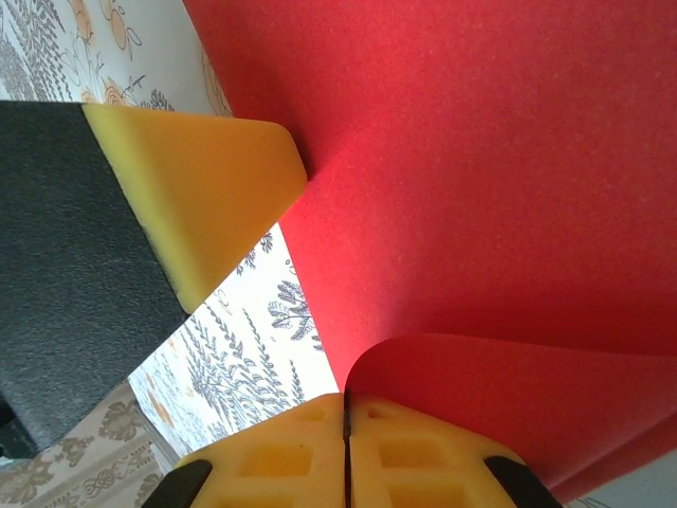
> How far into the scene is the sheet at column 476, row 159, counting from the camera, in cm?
6.2 cm.
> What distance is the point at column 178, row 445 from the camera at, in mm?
428 mm.
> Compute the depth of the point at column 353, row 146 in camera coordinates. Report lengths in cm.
8.0 cm.
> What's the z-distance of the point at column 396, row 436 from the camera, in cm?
7.0 cm.
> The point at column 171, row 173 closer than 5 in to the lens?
Yep.
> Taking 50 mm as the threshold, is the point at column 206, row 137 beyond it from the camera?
Yep.
